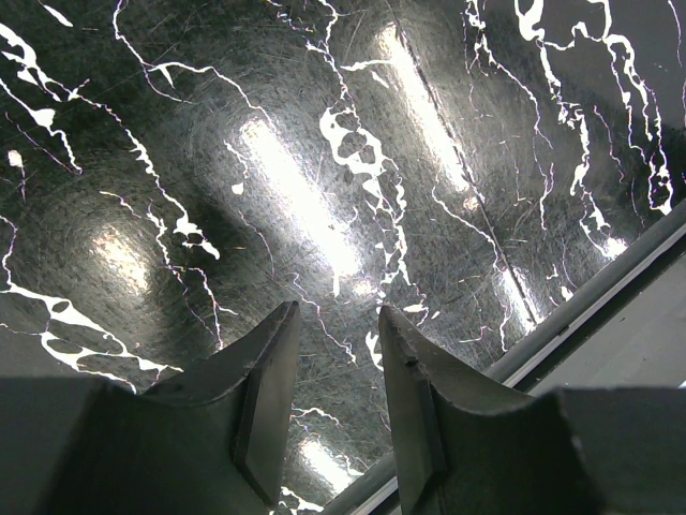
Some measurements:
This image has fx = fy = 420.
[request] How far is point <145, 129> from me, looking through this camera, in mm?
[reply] 183
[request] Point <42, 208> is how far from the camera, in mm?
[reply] 178
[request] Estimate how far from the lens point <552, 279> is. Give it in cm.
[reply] 29
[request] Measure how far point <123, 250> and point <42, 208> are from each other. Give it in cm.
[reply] 4
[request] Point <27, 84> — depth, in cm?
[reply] 17
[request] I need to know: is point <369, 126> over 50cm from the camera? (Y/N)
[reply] N
